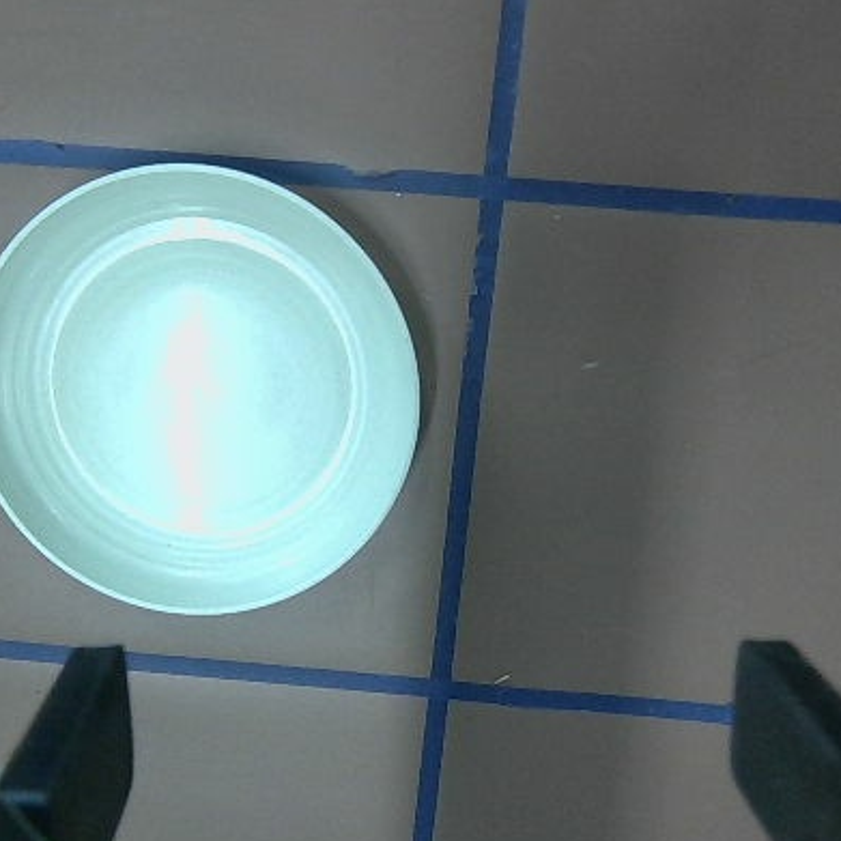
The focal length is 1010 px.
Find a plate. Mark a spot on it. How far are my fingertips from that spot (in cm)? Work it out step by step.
Where the fingertips would meet: pixel (429, 664), depth ≈ 15.9 cm
Plate: pixel (194, 392), depth ≈ 45.2 cm
Forward = object depth − fingertip depth = 45.2 − 15.9 = 29.3 cm
Right of the fingertips ≈ -8.4 cm
Down from the fingertips ≈ -5.1 cm
Straight-line distance = √(forward² + right² + down²) = √(29.3² + (-8.4)² + (-5.1)²) = 30.9 cm
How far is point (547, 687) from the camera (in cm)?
48.4
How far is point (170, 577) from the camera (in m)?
0.462
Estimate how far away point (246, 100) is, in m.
0.428
